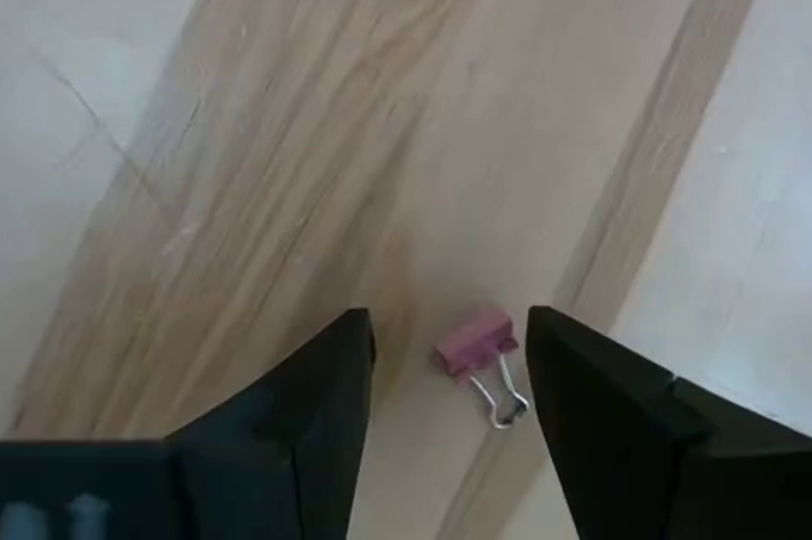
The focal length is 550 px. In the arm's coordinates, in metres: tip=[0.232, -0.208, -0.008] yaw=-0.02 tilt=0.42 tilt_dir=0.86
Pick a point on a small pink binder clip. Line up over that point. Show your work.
Small pink binder clip: at (476, 345)
Going straight down, the gripper lands at: (451, 334)
Gap right in the picture ≈ 0.005 m
Gap up in the picture ≈ -0.003 m
Picture right, in the arm's axes = (cos(yaw), sin(yaw)) = (cos(-0.02), sin(-0.02)) = (1.000, -0.020)
Picture up, in the arm's axes = (-sin(yaw), cos(yaw)) = (0.020, 1.000)
Move = gap right * picture right + gap up * picture up = 0.005 * (1.000, -0.020) + (-0.003) * (0.020, 1.000) = (0.005, -0.003) m
New position = tip + move = (0.232, -0.208) + (0.005, -0.003) = (0.237, -0.211) m
Distance to move = sqrt(0.005^2 + (-0.003)^2) = 0.006 m
Lined up already (within 0.02 m)? 0.006 < 0.02, so yes
